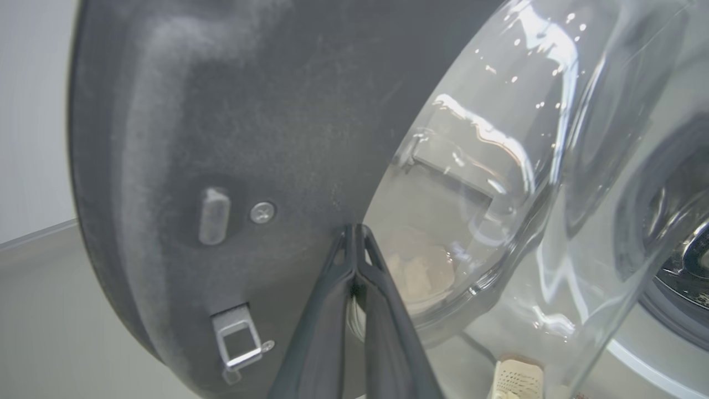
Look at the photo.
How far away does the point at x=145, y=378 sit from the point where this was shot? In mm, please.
438 millimetres
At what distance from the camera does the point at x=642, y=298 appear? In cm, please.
34.0 centimetres
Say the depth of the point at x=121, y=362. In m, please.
0.446 metres
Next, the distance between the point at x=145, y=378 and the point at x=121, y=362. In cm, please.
5.5 centimetres
